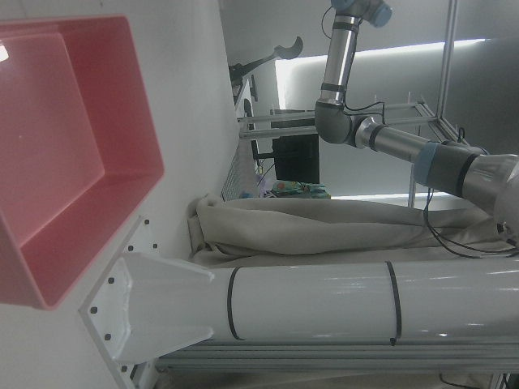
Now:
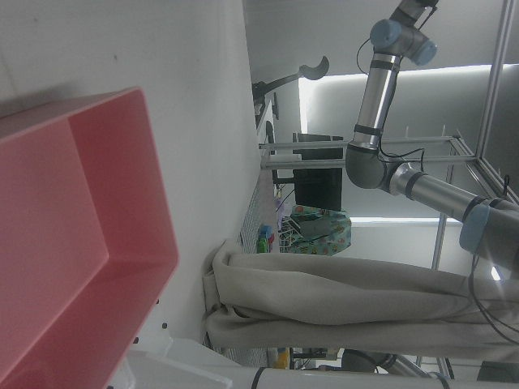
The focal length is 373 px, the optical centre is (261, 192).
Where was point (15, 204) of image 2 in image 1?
[29, 105]
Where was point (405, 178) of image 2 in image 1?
[369, 131]
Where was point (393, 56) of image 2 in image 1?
[352, 17]
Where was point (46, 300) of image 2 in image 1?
[56, 191]
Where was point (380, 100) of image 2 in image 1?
[343, 59]
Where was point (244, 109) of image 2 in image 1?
[220, 78]
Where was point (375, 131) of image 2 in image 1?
[340, 88]
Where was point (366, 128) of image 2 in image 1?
[331, 85]
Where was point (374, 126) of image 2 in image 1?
[338, 83]
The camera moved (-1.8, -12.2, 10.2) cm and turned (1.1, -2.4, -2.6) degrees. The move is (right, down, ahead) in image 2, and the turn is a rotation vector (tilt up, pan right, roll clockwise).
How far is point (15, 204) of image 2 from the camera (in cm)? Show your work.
In image 1: (29, 105)
Lens distortion: small
With the camera's turn undone = (29, 105) rotated by (-1.1, 2.4, 2.6) degrees = (55, 105)
Parallax in y = 105 - 204 = -99 px
Pixels from centre = 105 - 192 = -87 px
Depth = (focal length · move down - pixels from centre · move ahead) / parallax = (373 · (-12.2) - (-87) · 10.2) / (-99) = (-4550.6 - (-887.4)) / (-99) = -3663.2 / (-99) = 37.0 cm
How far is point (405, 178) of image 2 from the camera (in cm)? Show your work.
In image 1: (369, 131)
Lens distortion: small
With the camera's turn undone = (369, 131) rotated by (-1.1, 2.4, 2.6) degrees = (388, 143)
Parallax in y = 143 - 178 = -35 px
Pixels from centre = 143 - 192 = -49 px
Depth = (focal length · move down - pixels from centre · move ahead) / parallax = (373 · (-12.2) - (-49) · 10.2) / (-35) = (-4550.6 - (-499.8)) / (-35) = -4050.8 / (-35) = 115.7 cm
